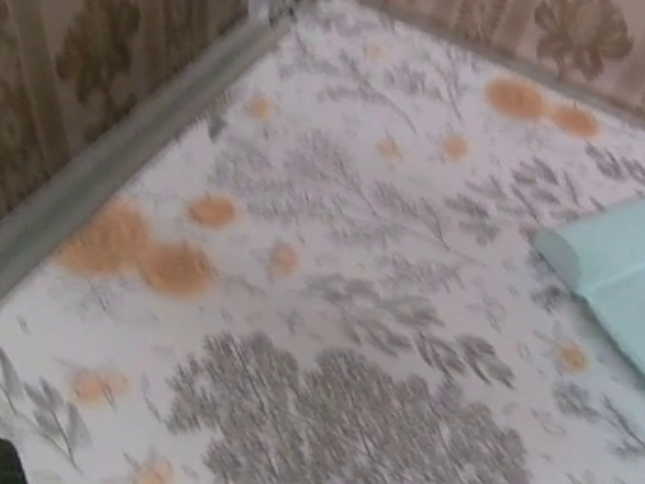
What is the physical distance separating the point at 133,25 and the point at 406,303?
232mm

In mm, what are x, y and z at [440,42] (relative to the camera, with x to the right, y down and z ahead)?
(80, -136, 486)

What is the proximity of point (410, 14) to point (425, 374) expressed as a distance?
0.963 ft

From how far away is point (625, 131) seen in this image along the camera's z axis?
0.452 m

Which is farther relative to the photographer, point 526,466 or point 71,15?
point 71,15

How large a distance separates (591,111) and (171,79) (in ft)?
0.918

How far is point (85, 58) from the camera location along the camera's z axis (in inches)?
15.89

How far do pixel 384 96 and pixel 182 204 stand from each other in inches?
5.81

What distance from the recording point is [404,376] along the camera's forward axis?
1.084ft

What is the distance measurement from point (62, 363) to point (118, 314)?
0.103 feet

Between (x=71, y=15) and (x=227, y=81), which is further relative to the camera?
(x=227, y=81)

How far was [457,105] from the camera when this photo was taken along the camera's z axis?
1.470 ft

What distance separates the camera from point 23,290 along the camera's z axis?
0.336 m

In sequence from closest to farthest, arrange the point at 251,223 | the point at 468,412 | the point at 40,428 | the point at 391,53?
the point at 40,428 → the point at 468,412 → the point at 251,223 → the point at 391,53

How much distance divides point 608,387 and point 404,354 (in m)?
0.098

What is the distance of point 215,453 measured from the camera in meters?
0.300

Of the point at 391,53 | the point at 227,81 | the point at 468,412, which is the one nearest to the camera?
the point at 468,412

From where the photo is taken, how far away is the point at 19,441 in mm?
295

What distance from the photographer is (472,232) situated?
38.7cm

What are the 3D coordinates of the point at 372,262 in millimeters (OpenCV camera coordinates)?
(26, 10, 367)

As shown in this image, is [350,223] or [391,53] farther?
[391,53]

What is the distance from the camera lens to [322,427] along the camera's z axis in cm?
31.2

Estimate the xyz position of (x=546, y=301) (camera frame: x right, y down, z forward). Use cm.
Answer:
(11.4, 3.0, 36.4)
